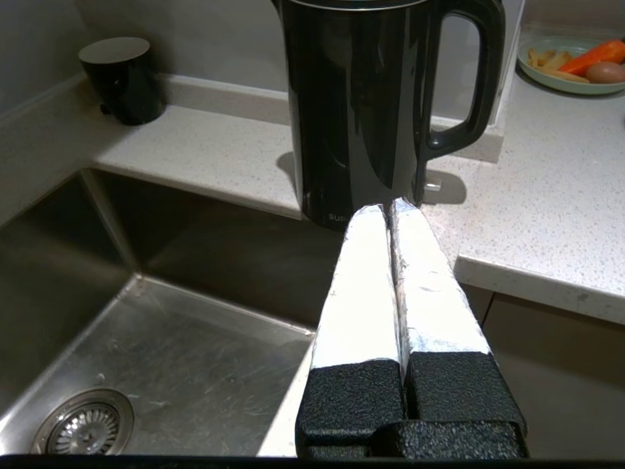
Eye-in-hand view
Camera-to-counter at pixel column 582, row 195 range? (Unit: cm) Round it.
Answer: 47
Which is farther from the spot the photo was taken from, the surface at column 99, row 209 or the kettle at pixel column 353, row 111?
Answer: surface at column 99, row 209
Estimate the distance from the camera to the surface at column 545, row 318. (Unit: cm) Round it.
Answer: 44
How much distance lies between the surface at column 545, row 318 and the surface at column 99, row 209, point to point? (Unit: cm) Round it.
Answer: 59
Need the farther of the surface at column 559, row 280 and the surface at column 357, row 79 from the camera.
Answer: surface at column 559, row 280
Work out how far the kettle at pixel column 353, row 111 is from the counter at pixel column 582, row 195. (Unit: cm) Round it.
Answer: 31
